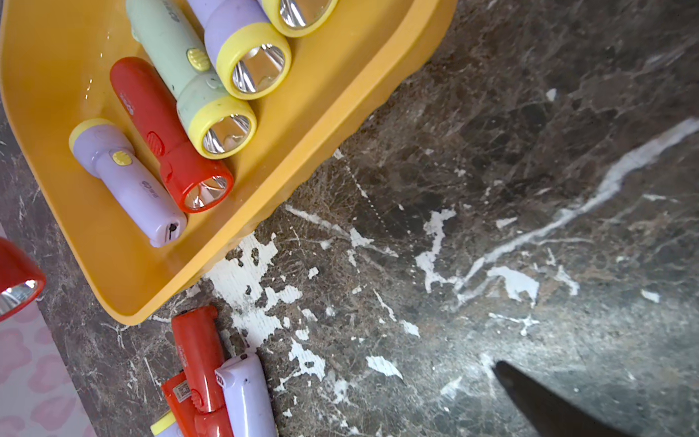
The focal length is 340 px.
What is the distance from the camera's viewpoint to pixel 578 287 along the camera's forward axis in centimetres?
16.6

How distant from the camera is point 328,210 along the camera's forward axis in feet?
0.776

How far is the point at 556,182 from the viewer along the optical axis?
0.168 meters

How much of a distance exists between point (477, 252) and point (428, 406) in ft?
0.319

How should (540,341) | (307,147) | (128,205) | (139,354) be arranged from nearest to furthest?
(307,147) → (540,341) → (128,205) → (139,354)

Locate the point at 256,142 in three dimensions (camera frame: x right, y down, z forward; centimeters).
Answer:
(-6.4, -4.8, 23.5)

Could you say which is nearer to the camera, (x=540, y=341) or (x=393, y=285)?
(x=540, y=341)

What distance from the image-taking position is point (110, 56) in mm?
301

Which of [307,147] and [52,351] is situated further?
[52,351]

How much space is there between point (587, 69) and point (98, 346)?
59.6cm

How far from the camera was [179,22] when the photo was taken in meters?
0.228

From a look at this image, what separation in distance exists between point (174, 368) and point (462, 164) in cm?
34.0

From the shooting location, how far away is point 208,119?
0.675 ft

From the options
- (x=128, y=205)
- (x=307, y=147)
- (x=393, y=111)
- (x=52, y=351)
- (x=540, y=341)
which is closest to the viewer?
(x=307, y=147)

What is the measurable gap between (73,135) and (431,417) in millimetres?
346

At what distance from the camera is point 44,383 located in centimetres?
53.6

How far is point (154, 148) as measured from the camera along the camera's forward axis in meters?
0.241

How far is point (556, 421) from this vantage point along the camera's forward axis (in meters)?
0.073

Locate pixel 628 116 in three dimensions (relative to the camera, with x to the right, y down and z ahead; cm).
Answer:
(11.9, -4.0, 15.2)

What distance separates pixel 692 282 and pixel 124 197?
34.5 cm

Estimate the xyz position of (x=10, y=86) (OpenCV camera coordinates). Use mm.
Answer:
(-281, -101, 277)

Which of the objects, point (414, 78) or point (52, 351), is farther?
point (52, 351)

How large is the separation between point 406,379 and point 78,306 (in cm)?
50.5
